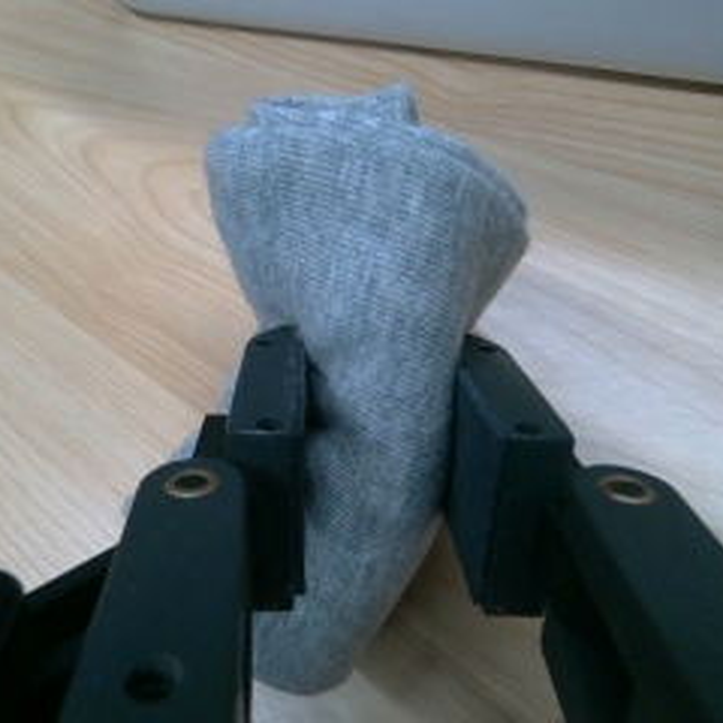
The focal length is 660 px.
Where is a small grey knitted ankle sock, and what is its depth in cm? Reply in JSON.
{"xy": [366, 215], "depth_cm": 7.7}
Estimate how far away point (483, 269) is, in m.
0.08
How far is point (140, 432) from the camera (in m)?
0.14
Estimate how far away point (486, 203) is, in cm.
7.9
